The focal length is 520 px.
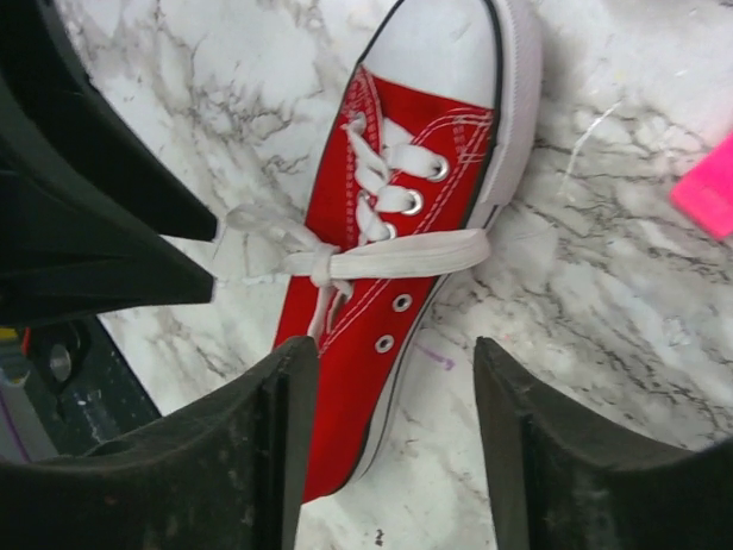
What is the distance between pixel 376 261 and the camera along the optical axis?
7.82 inches

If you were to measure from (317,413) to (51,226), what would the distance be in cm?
12.0

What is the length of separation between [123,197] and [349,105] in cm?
10.7

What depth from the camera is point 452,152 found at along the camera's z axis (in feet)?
0.62

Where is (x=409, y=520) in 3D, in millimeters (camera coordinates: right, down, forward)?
(23, 126, 262)

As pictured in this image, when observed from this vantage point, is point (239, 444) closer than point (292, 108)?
Yes

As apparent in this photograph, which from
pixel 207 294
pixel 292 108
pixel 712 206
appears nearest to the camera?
pixel 712 206

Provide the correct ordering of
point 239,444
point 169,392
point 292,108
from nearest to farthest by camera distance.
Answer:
point 239,444 → point 292,108 → point 169,392

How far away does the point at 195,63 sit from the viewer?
1.101 feet

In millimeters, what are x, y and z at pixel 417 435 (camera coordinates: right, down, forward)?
(26, 80, 257)

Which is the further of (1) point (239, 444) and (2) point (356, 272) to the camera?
(2) point (356, 272)

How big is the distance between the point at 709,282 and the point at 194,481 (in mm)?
189

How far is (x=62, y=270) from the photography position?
192mm

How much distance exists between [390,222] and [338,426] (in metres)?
0.10

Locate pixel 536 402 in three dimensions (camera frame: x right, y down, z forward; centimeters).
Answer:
(3.0, 2.3, 9.0)

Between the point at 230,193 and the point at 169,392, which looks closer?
the point at 230,193

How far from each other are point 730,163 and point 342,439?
189 mm

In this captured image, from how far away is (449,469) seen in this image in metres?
0.25

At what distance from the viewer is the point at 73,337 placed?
42.6 cm

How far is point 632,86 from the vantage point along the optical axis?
0.633 ft

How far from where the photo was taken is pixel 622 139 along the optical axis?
19.6 cm

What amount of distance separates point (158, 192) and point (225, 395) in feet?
0.53

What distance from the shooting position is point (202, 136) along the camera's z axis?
335 mm
